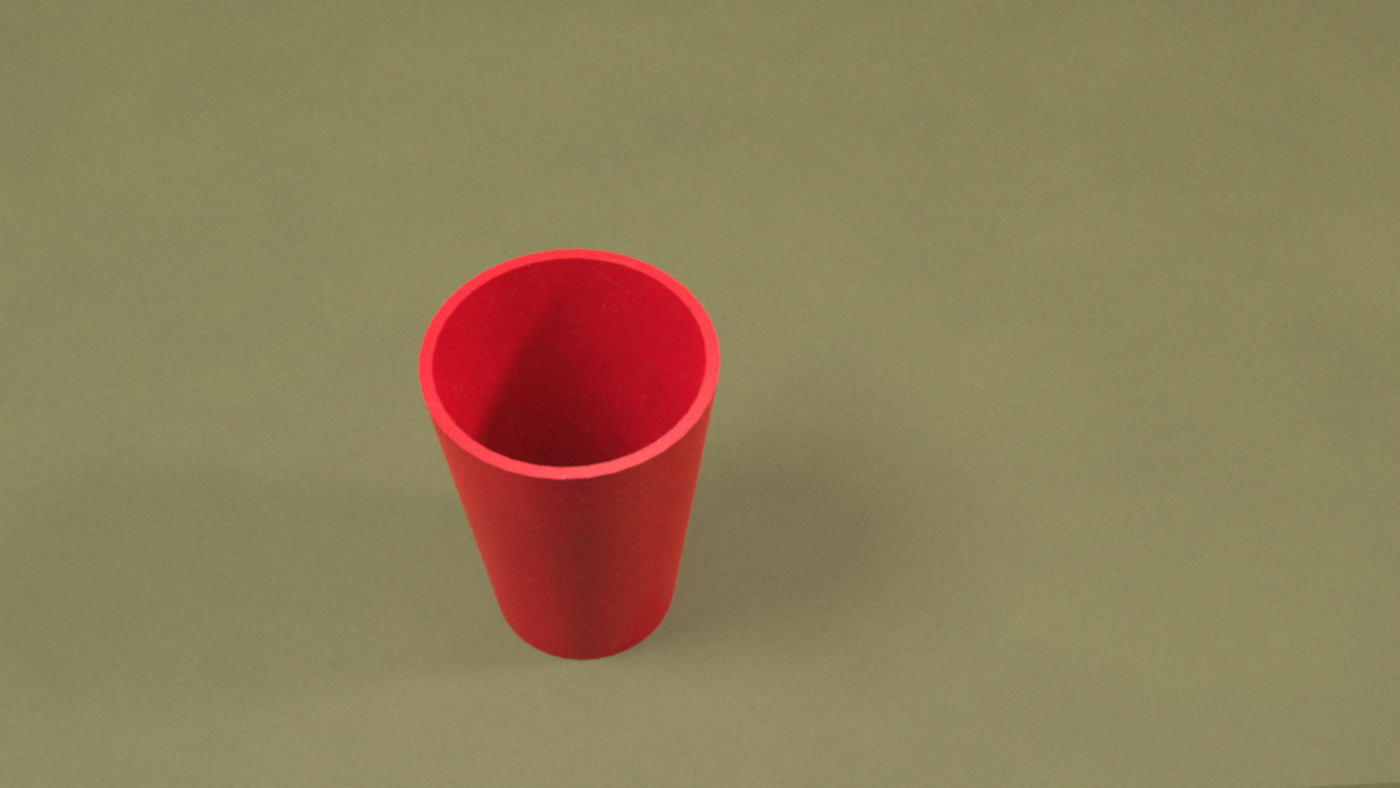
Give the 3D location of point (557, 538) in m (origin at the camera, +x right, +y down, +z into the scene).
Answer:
(-0.032, 0.033, 0.395)

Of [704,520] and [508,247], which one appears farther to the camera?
[508,247]

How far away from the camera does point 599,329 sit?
428 mm

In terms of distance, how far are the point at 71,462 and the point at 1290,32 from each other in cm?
43.3

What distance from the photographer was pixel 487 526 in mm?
405

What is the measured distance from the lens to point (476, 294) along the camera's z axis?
0.407 metres

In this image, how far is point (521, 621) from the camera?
0.443 meters

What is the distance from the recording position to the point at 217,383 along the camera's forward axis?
19.99 inches

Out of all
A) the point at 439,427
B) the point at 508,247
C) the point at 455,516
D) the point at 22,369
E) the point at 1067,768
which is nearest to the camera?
the point at 439,427

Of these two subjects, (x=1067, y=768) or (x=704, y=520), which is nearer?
(x=1067, y=768)

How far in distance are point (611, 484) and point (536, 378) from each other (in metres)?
0.068

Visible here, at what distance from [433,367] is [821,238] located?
7.45 inches

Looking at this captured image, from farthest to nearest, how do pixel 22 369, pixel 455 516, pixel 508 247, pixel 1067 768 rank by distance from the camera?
pixel 508 247
pixel 22 369
pixel 455 516
pixel 1067 768

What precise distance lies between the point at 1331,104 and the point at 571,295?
30.9 centimetres

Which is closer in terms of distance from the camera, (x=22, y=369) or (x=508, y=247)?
(x=22, y=369)

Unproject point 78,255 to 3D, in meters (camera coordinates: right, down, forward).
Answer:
(-0.193, -0.043, 0.539)

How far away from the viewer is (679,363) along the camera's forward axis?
418 mm

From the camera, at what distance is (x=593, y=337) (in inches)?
16.95

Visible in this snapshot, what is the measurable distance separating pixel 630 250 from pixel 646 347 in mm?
123

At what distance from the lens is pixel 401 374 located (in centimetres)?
51.1

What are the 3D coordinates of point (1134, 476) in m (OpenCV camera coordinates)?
(0.123, 0.023, 0.491)

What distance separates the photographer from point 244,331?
521 millimetres

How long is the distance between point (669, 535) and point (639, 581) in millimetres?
16
